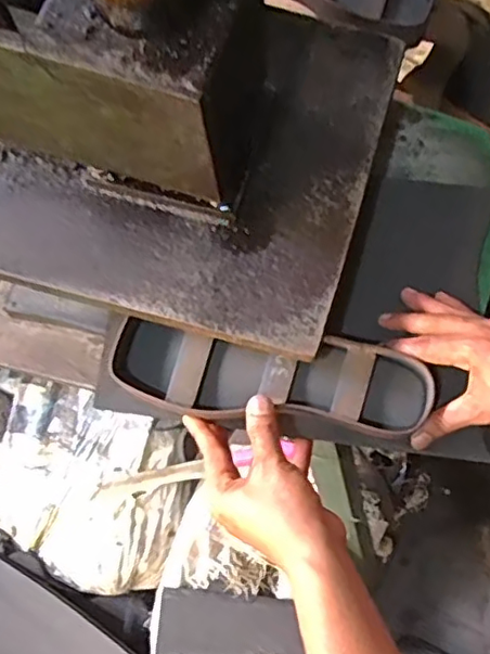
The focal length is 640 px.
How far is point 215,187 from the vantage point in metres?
0.48

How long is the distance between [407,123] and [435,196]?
0.266 feet

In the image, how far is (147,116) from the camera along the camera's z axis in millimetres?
441

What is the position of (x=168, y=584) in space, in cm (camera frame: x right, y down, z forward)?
(-12.3, 41.5, 101.7)

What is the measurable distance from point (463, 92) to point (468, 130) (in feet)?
2.33

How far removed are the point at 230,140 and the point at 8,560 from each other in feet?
2.68

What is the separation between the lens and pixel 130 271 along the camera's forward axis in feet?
1.72

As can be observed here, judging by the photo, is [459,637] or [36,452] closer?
[36,452]

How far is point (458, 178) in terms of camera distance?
1.971 ft

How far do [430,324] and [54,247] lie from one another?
0.977 ft

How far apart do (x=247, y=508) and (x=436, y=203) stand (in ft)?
1.11

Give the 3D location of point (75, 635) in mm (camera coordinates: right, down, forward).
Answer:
(-271, 494, 1019)

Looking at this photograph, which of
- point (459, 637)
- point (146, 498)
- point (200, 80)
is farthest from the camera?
point (459, 637)

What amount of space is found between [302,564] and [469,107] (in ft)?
3.62

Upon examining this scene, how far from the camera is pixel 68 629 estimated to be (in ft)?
3.35

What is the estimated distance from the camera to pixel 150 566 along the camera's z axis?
1015mm

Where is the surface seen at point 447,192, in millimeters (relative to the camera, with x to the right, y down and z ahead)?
(187, -122, 598)

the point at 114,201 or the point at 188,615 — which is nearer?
the point at 114,201

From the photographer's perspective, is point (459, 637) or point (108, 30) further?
point (459, 637)

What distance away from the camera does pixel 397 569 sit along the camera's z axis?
1.20 metres

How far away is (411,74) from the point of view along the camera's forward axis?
120.0cm

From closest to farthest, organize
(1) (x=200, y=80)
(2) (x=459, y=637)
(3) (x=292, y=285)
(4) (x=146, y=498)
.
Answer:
(1) (x=200, y=80) < (3) (x=292, y=285) < (4) (x=146, y=498) < (2) (x=459, y=637)

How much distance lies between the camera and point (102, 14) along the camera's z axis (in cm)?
42.9
